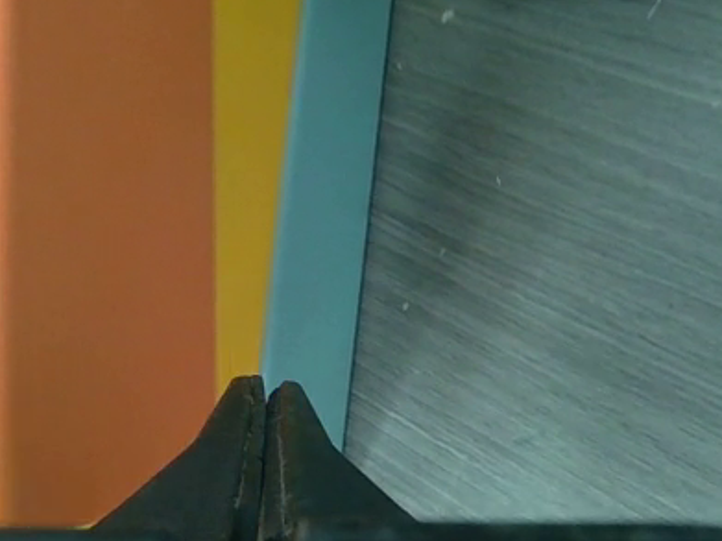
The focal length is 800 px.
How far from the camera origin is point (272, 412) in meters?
0.122

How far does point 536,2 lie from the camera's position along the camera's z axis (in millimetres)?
330

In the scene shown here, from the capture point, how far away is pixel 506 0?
33.5 cm

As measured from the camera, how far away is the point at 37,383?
0.145m

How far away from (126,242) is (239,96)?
0.332ft

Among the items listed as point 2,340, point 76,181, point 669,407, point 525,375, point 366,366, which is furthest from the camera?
point 366,366

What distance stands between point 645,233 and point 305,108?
13.2 centimetres

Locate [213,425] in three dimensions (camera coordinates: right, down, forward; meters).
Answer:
(-0.022, 0.023, 0.114)

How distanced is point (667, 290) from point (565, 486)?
0.263 ft

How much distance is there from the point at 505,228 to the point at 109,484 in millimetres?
206

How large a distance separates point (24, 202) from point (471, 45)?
23.5cm

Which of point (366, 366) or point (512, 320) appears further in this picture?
point (366, 366)

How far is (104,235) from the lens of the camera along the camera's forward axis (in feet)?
0.547

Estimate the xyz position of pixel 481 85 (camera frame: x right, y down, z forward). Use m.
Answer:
(0.048, -0.075, 0.335)

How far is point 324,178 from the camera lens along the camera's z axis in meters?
0.312

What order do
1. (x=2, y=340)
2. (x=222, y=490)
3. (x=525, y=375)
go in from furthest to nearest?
1. (x=525, y=375)
2. (x=2, y=340)
3. (x=222, y=490)

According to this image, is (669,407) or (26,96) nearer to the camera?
(26,96)

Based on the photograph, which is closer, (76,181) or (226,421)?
(226,421)

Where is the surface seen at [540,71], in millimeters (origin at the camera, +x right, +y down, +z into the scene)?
(69, -78, 326)

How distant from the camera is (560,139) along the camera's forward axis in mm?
319

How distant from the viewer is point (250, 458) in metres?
0.102

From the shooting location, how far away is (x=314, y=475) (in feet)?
0.309

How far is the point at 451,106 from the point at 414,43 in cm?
3.4
